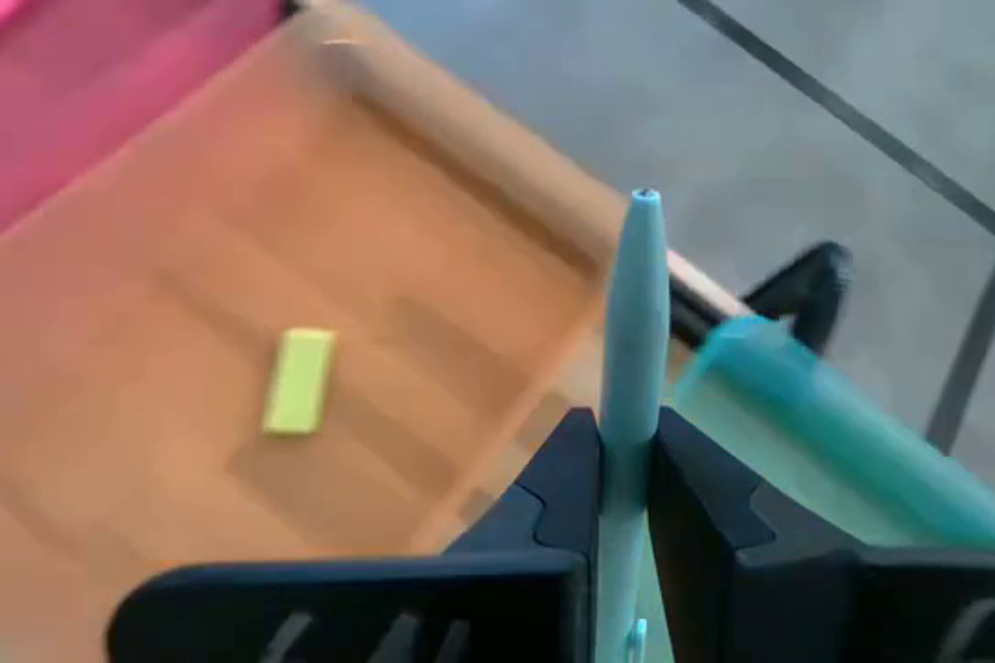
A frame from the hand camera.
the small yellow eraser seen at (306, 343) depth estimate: 0.274 m
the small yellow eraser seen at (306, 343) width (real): 0.022 m
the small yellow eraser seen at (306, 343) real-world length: 0.049 m
